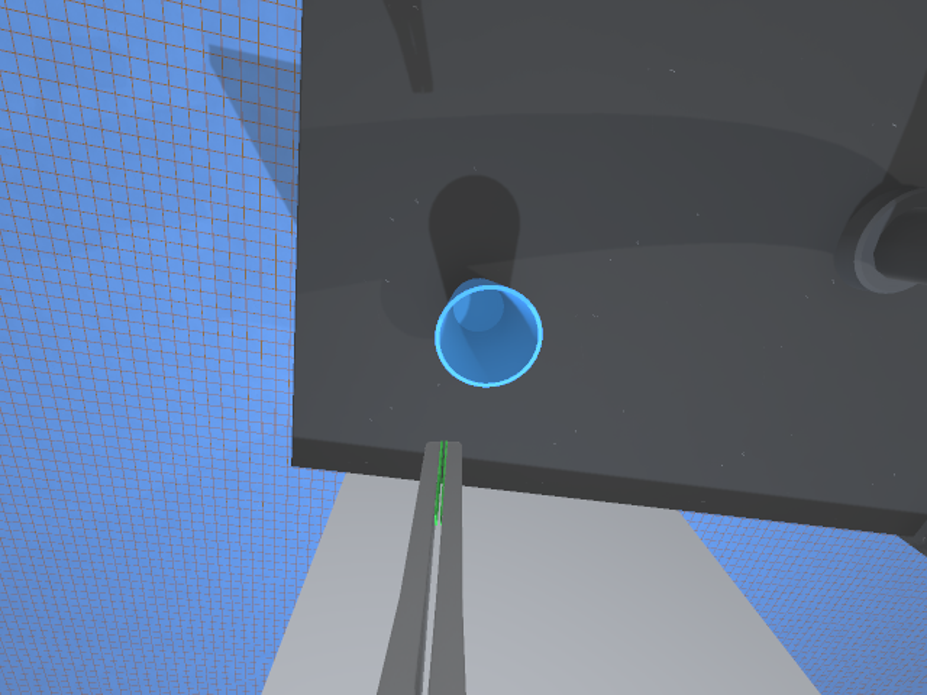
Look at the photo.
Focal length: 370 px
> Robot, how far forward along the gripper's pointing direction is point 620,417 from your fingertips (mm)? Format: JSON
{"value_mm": 191}
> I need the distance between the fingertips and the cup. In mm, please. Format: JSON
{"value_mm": 203}
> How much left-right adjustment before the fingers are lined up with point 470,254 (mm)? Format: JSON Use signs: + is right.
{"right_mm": 10}
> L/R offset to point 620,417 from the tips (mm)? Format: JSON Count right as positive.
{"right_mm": 173}
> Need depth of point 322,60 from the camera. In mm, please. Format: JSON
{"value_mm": 272}
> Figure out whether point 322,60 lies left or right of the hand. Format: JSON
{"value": "left"}
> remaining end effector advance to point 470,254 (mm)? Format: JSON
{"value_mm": 217}
